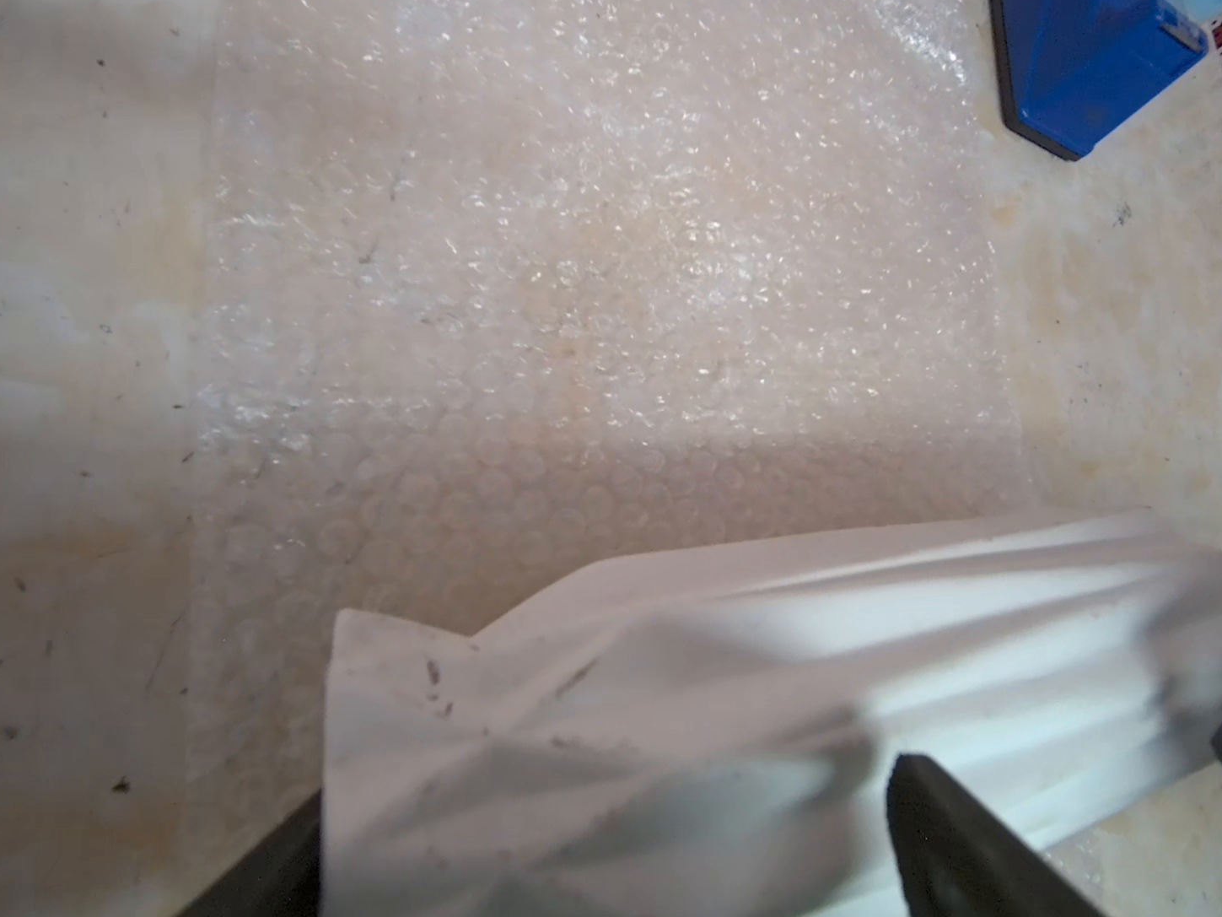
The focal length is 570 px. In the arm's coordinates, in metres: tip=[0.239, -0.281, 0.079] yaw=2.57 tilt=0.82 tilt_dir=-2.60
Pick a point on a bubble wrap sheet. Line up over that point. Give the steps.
Bubble wrap sheet: pixel (604, 308)
Where the gripper would land: (534, 725)
Gap right in the image ≈ 0.016 m
Gap up in the image ≈ 0.115 m
Image right, in the arm's axes = (cos(yaw), sin(yaw)) = (cos(2.57), sin(2.57)) = (-0.841, 0.541)
Image up, in the arm's axes = (-sin(yaw), cos(yaw)) = (-0.541, -0.841)
Move = gap right × image right + gap up × image up = 0.016 × (-0.841, 0.541) + 0.115 × (-0.541, -0.841) = (-0.076, -0.088) m
Goal = tip + move = (0.239, -0.281) + (-0.076, -0.088) = (0.163, -0.369) m
Distance to move = √((-0.076)² + (-0.088)²) = 0.116 m
Already lined up (within 0.02 m)? 0.116 ≥ 0.02, so no
